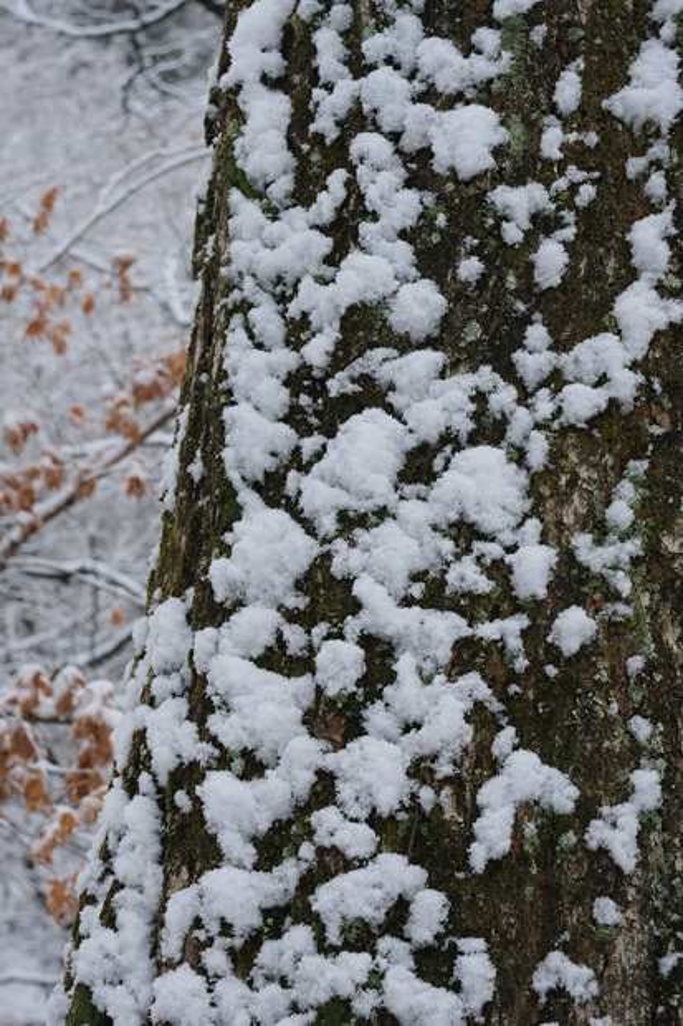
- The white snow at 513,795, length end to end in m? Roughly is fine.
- Roughly 0.10 metres
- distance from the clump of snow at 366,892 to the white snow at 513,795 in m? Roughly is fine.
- Roughly 0.14 metres
